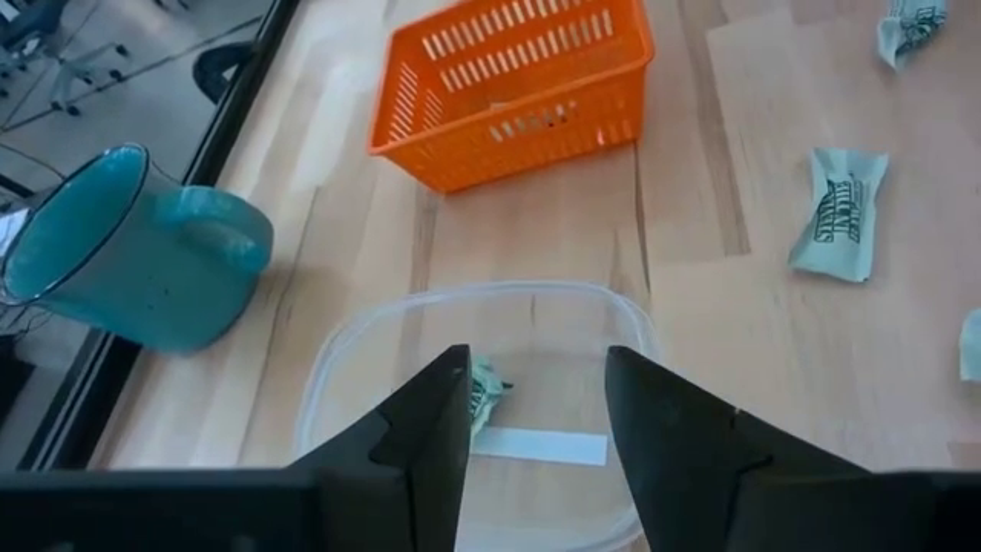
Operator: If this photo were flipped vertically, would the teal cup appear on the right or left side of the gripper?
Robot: left
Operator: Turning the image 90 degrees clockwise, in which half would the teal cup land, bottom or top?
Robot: top
